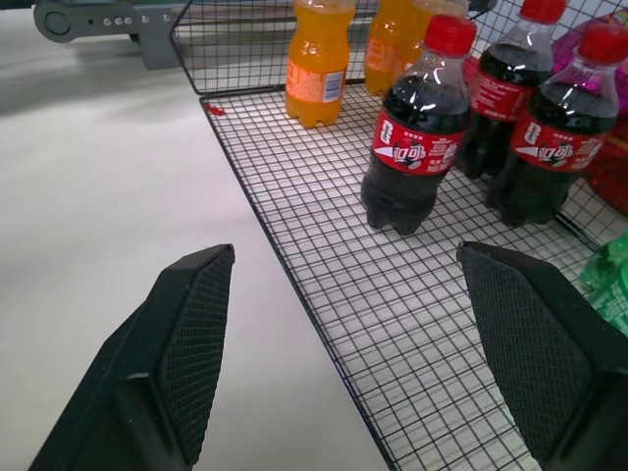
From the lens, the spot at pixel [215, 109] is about 0.432 m away.
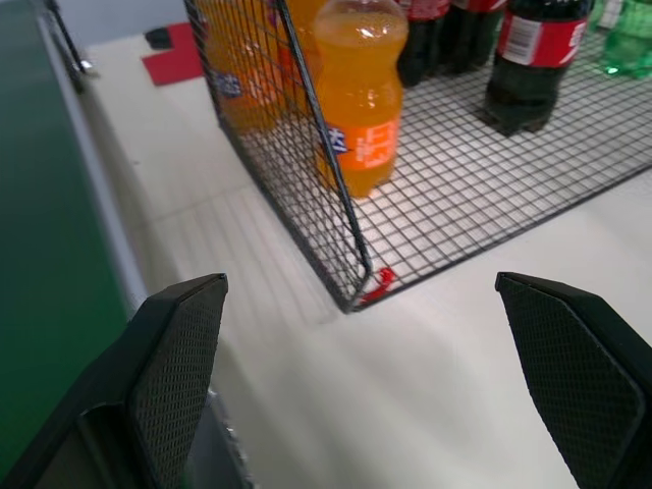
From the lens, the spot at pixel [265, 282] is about 0.264 m away.
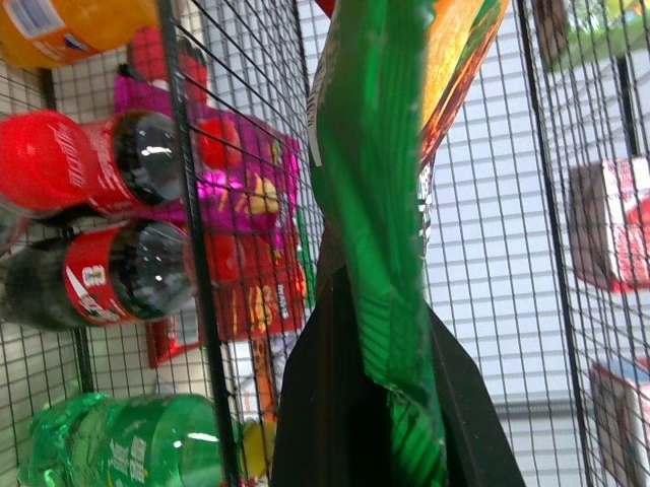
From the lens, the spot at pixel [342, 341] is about 0.067 m away.
